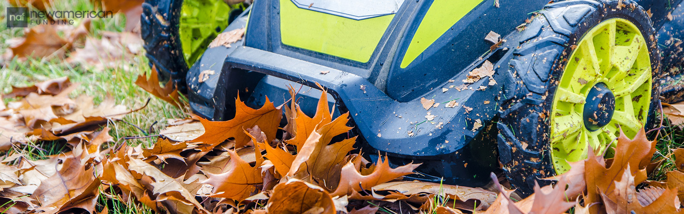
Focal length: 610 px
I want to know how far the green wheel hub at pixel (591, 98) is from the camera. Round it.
Around 56 cm

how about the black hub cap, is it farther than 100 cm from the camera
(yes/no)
No

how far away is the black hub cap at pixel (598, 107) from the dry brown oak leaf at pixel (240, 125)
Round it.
Around 35 cm

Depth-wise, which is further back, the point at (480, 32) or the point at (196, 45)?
The point at (196, 45)

